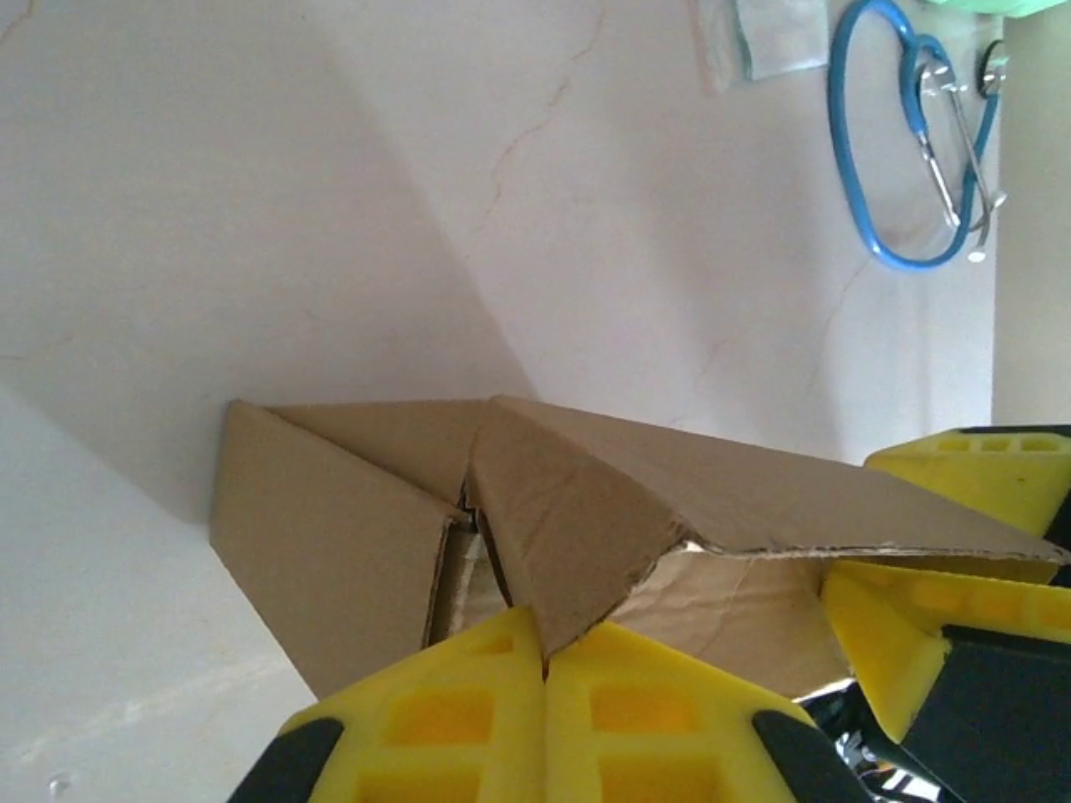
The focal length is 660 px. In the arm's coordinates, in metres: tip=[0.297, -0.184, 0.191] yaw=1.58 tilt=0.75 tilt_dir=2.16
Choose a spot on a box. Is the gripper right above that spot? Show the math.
Box: pixel (358, 514)
Going straight down, the gripper lands at: (441, 587)
Offset right in the picture ≈ -0.002 m
Offset up in the picture ≈ 0.008 m
Picture right, in the arm's axes = (cos(yaw), sin(yaw)) = (cos(1.58), sin(1.58)) = (-0.009, 1.000)
Picture up, in the arm's axes = (-sin(yaw), cos(yaw)) = (-1.000, -0.009)
Move = offset right × picture right + offset up × picture up = -0.002 × (-0.009, 1.000) + 0.008 × (-1.000, -0.009) = (-0.008, -0.002) m
New position = tip + move = (0.297, -0.184) + (-0.008, -0.002) = (0.289, -0.186) m
Distance to move = √((-0.008)² + (-0.002)²) = 0.008 m
Lined up (within 0.02 m)? 0.008 < 0.02, so yes
